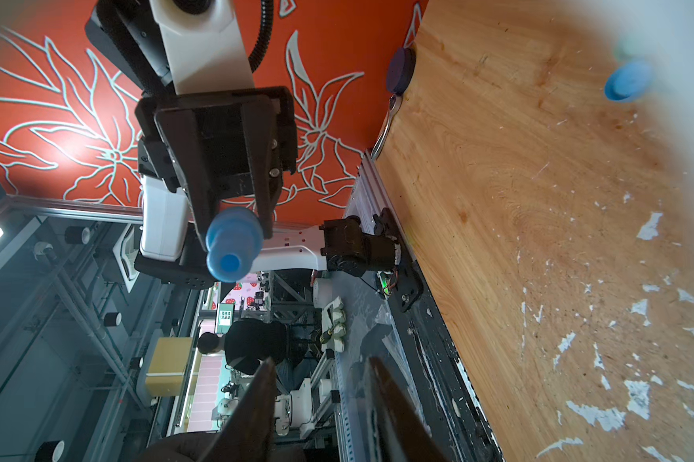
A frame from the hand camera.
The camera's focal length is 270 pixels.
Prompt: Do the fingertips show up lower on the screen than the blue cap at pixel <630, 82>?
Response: yes

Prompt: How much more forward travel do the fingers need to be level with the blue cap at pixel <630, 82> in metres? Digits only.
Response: 0.168

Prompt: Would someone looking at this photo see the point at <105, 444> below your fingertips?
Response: yes

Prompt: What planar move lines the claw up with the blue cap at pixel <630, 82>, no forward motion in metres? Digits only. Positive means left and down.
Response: -0.238, -0.086

